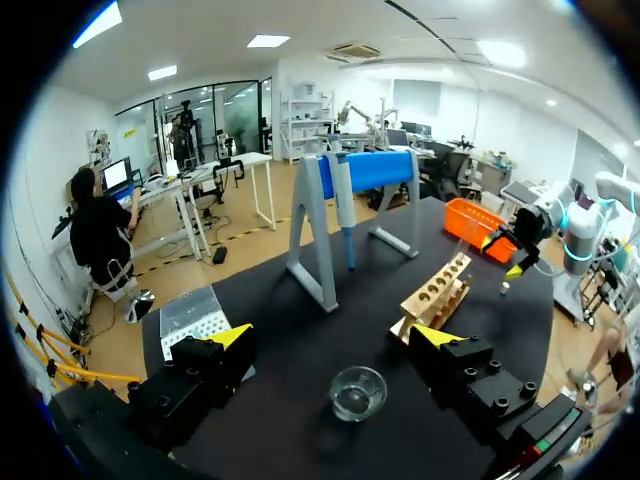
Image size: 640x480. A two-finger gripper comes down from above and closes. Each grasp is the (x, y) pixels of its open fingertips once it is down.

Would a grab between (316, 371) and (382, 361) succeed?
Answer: No

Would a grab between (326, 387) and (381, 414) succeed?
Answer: Yes

